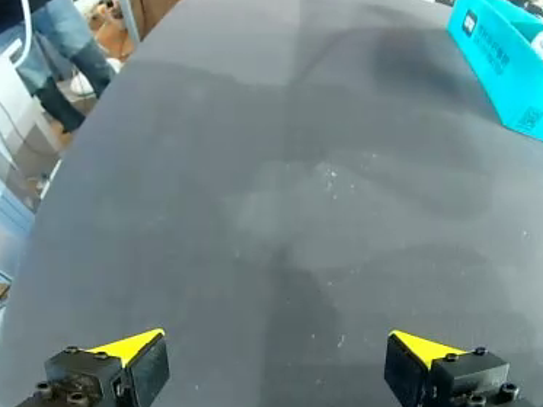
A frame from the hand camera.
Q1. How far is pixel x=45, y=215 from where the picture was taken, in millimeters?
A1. Around 297 mm.

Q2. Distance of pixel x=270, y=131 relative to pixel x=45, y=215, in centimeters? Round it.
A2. Around 29 cm.

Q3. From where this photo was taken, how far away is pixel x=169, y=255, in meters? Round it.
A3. Around 0.27 m.

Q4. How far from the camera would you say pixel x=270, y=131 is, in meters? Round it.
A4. Around 0.36 m.

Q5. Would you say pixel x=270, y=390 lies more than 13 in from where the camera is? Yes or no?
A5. No.

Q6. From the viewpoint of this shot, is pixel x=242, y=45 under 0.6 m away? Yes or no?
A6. Yes.

